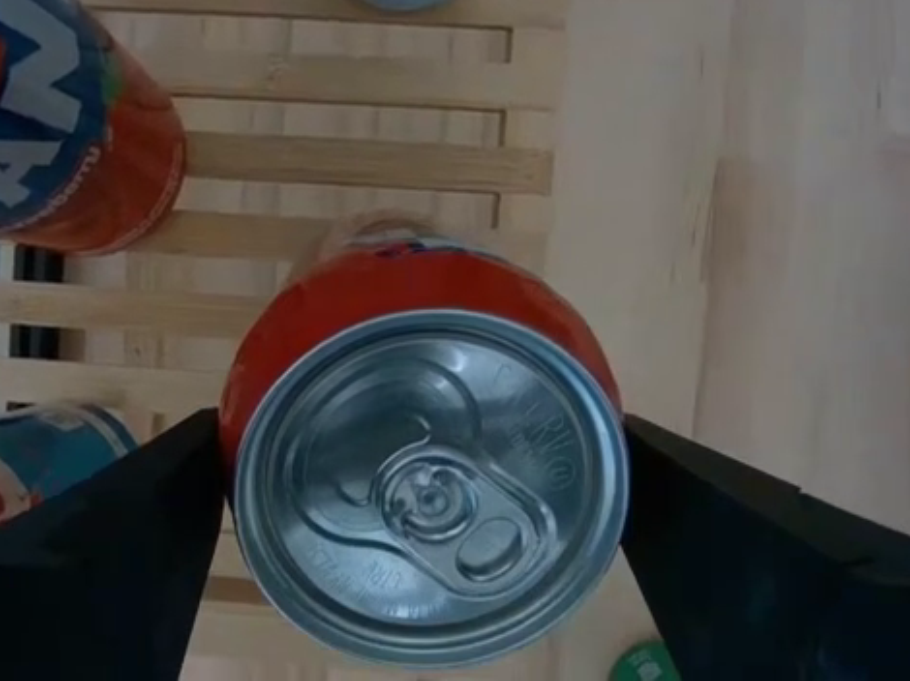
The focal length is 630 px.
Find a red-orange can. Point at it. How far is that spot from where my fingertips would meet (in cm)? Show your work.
Where the fingertips would meet: pixel (432, 449), depth ≈ 11.0 cm
Red-orange can: pixel (423, 436), depth ≈ 8.7 cm
Ahead = object depth - fingertip depth = 8.7 - 11.0 = -2.3 cm
Right of the fingertips ≈ -0.3 cm
Down from the fingertips ≈ -0.6 cm
Distance = sqrt(ahead^2 + right^2 + down^2) = sqrt((-2.3)^2 + (-0.3)^2 + (-0.6)^2) = 2.4 cm
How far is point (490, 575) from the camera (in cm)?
9.1
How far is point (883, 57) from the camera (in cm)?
35.8
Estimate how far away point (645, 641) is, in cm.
37.1
